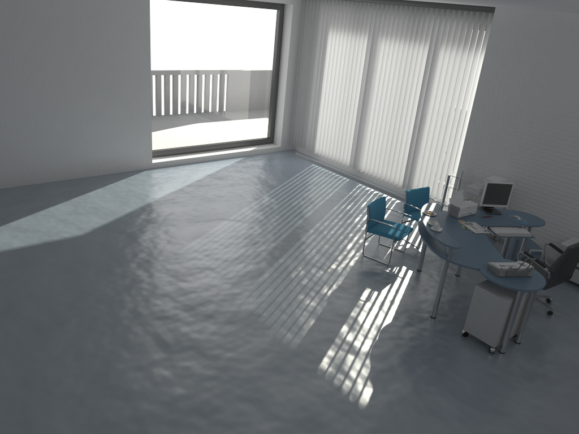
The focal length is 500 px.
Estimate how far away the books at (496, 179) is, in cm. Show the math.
Edges: (486, 178), (506, 180)
Physical size ≈ 29.2 cm
Size in pixels = √((506 − 486)² + (180 − 178)²) = 20 px
Distance = focal length × physical size ÷ size in pixels = 500 × 29.2 ÷ 20 = 730.0 cm
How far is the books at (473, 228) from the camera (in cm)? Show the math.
Edges: (460, 221), (487, 233)
Physical size ≈ 35.9 cm
Size in pixels = √((487 − 460)² + (233 − 221)²) = 30 px
Distance = focal length × physical size ÷ size in pixels = 500 × 35.9 ÷ 30 = 598.3 cm
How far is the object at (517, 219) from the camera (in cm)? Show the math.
Edges: (507, 216), (528, 223)
Physical size ≈ 27.4 cm
Size in pixels = √((528 − 507)² + (223 − 216)²) = 22 px
Distance = focal length × physical size ÷ size in pixels = 500 × 27.4 ÷ 22 = 622.7 cm
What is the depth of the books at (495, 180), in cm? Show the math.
Edges: (484, 180), (506, 181)
Physical size ≈ 30.8 cm
Size in pixels = √((506 − 484)² + (181 − 180)²) = 22 px
Distance = focal length × physical size ÷ size in pixels = 500 × 30.8 ÷ 22 = 700.0 cm
